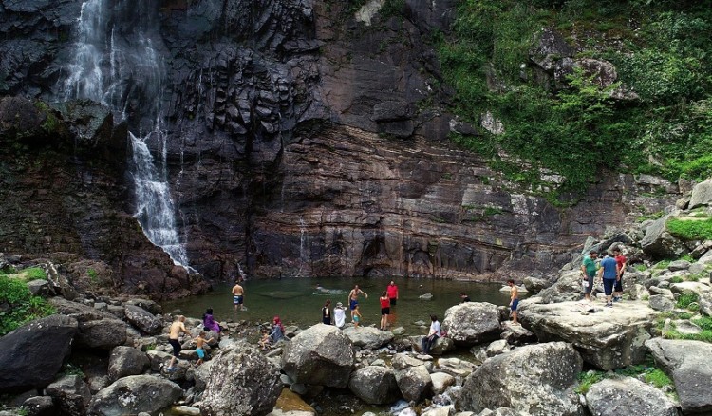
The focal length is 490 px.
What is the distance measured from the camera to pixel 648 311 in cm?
1137

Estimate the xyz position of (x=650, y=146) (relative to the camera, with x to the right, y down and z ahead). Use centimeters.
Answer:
(1714, -356, 2848)

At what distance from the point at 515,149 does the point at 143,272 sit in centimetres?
2371

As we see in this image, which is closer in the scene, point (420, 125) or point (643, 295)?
point (643, 295)

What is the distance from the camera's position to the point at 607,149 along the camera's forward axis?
30.1 metres

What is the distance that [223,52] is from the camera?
3494 centimetres

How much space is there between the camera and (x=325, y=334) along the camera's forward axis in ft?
39.1

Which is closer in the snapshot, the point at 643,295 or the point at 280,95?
the point at 643,295

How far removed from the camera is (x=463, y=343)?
14.8 meters

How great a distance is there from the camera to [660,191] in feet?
90.6

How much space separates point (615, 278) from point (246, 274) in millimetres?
23855

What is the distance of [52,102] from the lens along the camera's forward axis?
95.6 feet

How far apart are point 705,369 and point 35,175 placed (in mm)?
28414

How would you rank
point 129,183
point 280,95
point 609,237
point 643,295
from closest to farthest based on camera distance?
1. point 643,295
2. point 609,237
3. point 129,183
4. point 280,95

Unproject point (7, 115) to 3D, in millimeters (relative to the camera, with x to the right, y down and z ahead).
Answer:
(-17624, -4676, 24750)

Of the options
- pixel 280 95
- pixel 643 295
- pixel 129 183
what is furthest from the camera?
pixel 280 95

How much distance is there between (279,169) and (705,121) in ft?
84.2

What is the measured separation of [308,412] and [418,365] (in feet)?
10.8

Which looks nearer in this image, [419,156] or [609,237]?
[609,237]

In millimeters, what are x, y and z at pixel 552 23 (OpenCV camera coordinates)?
(13834, -12967, 34406)

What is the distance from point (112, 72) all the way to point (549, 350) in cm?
3168

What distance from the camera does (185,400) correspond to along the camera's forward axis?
1148 cm

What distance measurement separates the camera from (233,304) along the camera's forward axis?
899 inches
